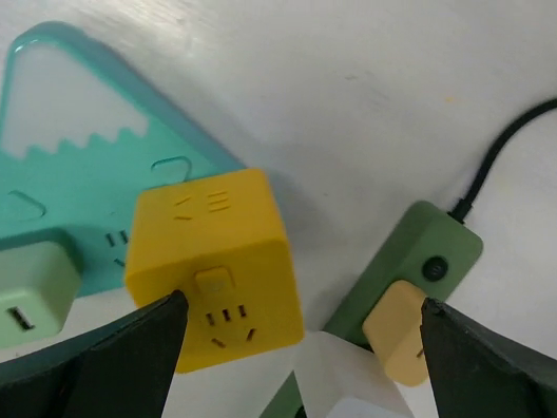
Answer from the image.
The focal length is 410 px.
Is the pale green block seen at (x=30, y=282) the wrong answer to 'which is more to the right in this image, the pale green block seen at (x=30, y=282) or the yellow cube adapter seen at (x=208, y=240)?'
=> yes
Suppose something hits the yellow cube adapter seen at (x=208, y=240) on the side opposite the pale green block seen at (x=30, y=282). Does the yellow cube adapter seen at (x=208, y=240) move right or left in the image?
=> left
